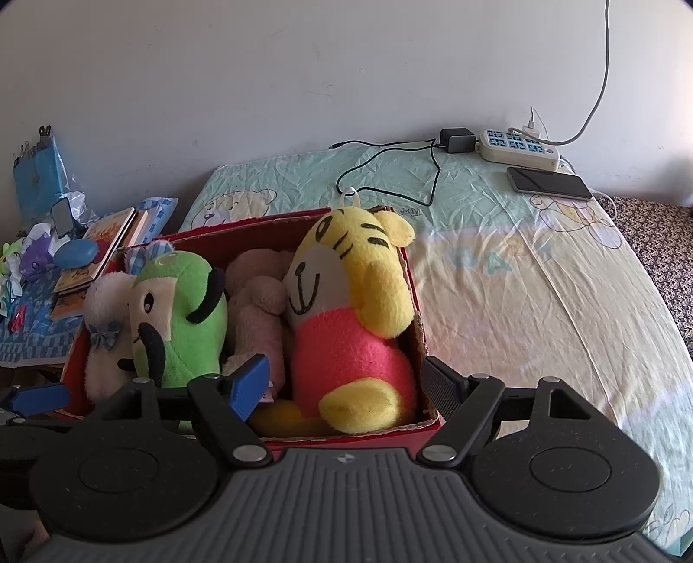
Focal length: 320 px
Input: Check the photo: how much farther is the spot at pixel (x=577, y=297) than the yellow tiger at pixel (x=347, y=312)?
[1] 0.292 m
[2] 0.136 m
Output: 2
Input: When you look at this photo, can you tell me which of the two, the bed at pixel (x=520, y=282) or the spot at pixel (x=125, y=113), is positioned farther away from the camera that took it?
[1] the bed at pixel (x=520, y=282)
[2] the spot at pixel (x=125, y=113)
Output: 2
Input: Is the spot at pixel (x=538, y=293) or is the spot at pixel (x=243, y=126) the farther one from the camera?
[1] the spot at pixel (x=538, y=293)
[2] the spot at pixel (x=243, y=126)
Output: 2
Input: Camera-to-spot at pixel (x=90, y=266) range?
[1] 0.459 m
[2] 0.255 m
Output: 1
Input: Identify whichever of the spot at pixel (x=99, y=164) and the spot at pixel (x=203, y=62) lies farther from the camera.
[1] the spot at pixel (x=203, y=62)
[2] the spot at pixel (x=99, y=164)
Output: 2
